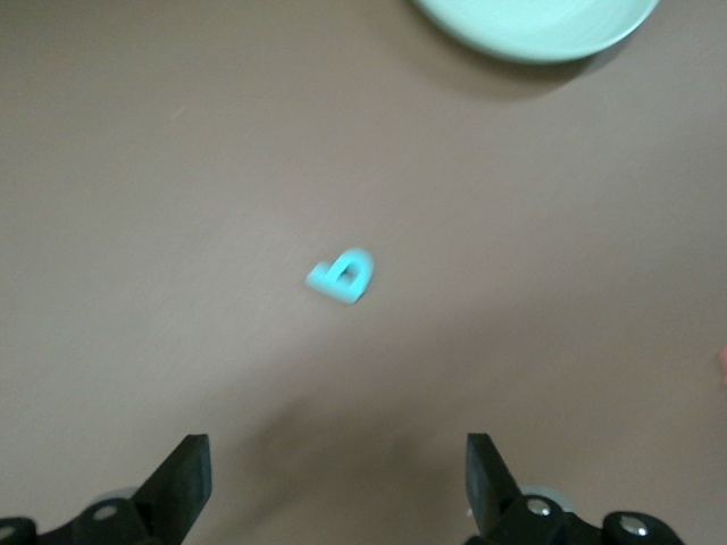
In the comparison between the spot at column 19, row 86 and the spot at column 696, row 412, the closer to the camera is the spot at column 19, row 86.
The spot at column 110, row 409 is at a depth of 9.1 inches.
From the look of it, the spot at column 645, row 47 is 12.6 inches from the camera.
From where the picture was taken, the spot at column 287, row 360 is about 9.8 inches away.
From the lens, the spot at column 568, row 390 is about 10.8 inches away.
The spot at column 462, row 143 has a depth from the camera of 11.2 inches.
The estimated distance from the spot at column 19, row 86 to the spot at column 696, row 412 is 18.0 inches.
